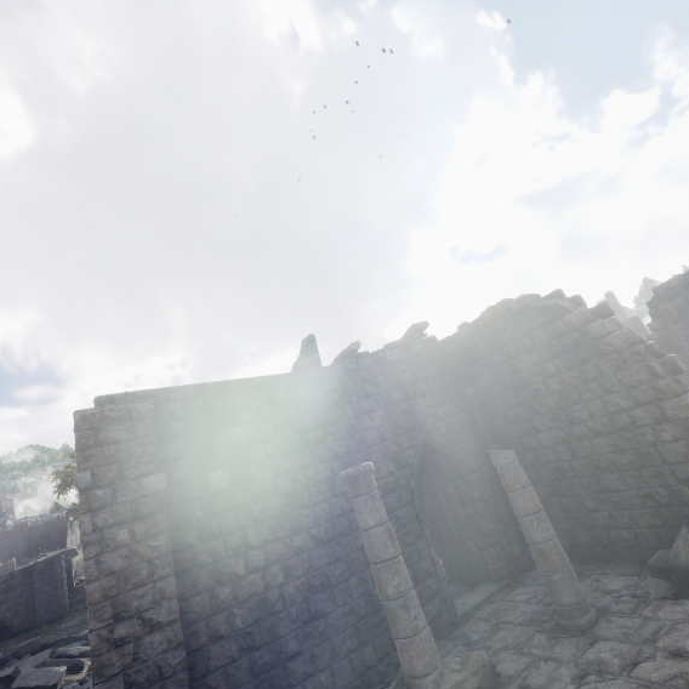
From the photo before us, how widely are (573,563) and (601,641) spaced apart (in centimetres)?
364

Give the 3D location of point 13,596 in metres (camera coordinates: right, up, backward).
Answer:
(-17.86, -13.68, -21.02)

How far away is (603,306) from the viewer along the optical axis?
907 centimetres

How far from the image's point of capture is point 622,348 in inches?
332

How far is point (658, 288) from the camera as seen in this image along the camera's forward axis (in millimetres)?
15651

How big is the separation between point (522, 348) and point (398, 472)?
476 centimetres

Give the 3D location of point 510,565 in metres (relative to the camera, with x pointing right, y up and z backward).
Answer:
(4.43, -5.95, -10.27)

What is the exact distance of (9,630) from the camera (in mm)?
20523

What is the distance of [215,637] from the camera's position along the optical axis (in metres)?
7.03

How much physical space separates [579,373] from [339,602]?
7576 mm

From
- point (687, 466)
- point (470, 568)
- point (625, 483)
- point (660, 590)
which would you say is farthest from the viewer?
point (470, 568)

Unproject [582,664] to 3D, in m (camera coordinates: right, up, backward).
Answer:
(3.75, -5.05, -6.02)

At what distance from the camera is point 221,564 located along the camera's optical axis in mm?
7505

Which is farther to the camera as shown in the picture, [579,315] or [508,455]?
[579,315]

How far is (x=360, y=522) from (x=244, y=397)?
14.1ft

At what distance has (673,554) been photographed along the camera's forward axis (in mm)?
7495

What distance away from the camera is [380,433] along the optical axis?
34.1ft

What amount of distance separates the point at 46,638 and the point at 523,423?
23.0 m

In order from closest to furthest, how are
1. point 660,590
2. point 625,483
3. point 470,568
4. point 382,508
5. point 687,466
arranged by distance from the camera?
point 382,508, point 660,590, point 687,466, point 625,483, point 470,568

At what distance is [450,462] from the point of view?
10993 mm

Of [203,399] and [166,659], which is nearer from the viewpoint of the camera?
[166,659]

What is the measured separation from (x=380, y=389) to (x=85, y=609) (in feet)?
73.5

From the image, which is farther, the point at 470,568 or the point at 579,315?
the point at 470,568
